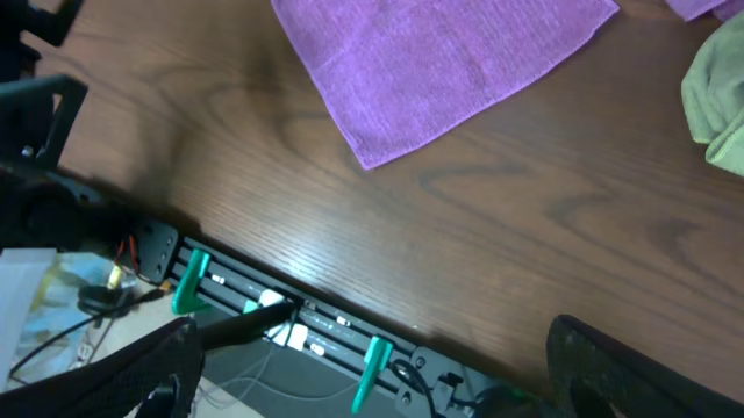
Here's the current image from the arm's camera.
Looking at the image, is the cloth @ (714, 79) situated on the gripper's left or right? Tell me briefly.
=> Right, as far as I can tell.
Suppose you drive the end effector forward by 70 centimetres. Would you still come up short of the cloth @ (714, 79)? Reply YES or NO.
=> NO
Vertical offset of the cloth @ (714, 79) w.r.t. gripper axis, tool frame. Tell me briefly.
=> 3.7 centimetres up.
